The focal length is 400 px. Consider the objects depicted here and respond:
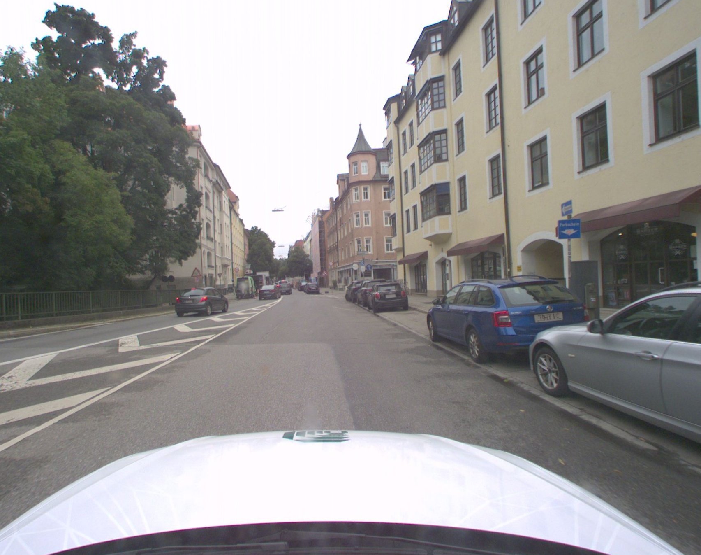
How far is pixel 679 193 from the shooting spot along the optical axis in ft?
35.0

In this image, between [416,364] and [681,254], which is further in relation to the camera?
[681,254]

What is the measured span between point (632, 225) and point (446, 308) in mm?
7639

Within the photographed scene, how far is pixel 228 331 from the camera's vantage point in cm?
1295

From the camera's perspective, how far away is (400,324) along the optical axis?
14.4 m

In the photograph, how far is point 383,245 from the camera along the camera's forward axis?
52626 mm

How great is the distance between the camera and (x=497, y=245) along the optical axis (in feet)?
64.9

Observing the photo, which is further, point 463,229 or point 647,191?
point 463,229

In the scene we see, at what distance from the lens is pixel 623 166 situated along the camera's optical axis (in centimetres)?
1252

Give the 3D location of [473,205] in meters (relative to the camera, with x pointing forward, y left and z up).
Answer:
(22.06, -6.39, 3.79)

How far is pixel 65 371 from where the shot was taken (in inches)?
268

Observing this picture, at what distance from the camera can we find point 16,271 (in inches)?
761

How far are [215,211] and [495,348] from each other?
56.1 m

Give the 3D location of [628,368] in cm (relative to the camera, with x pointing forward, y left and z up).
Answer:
(411, -262, -86)

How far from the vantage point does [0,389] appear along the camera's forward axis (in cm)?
556

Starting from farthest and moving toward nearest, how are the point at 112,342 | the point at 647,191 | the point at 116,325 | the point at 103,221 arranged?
the point at 103,221
the point at 116,325
the point at 647,191
the point at 112,342

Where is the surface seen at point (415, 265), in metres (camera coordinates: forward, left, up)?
(33.02, -5.13, 0.94)

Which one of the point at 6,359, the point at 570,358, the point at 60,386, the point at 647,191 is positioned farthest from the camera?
the point at 647,191

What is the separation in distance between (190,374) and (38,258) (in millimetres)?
18849

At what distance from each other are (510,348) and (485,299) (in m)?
0.95

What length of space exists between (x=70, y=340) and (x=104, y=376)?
245 inches

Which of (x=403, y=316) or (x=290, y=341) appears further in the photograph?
(x=403, y=316)

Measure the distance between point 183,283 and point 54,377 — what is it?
40298 millimetres
